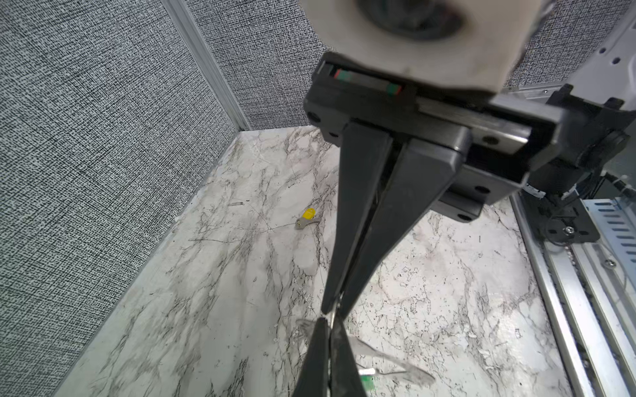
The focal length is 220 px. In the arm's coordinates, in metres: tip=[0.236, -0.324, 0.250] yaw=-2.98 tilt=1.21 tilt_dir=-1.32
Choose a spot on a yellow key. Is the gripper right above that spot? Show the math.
Yellow key: at (307, 217)
Spot straight below the gripper: (325, 332)
Offset right in the image ≈ -0.094 m
Offset up in the image ≈ 0.258 m
Image right, in the arm's axes = (cos(yaw), sin(yaw)) = (cos(-2.98), sin(-2.98)) = (-0.987, -0.161)
Image up, in the arm's axes = (-sin(yaw), cos(yaw)) = (0.161, -0.987)
Move = offset right × image right + offset up × image up = -0.094 × (-0.987, -0.161) + 0.258 × (0.161, -0.987) = (0.134, -0.240) m
New position = tip + move = (0.236, -0.324) + (0.134, -0.240) = (0.370, -0.564) m
Distance to move = √(0.134² + (-0.240)²) = 0.275 m
Lined up (within 0.02 m)? 0.275 ≥ 0.02, so no
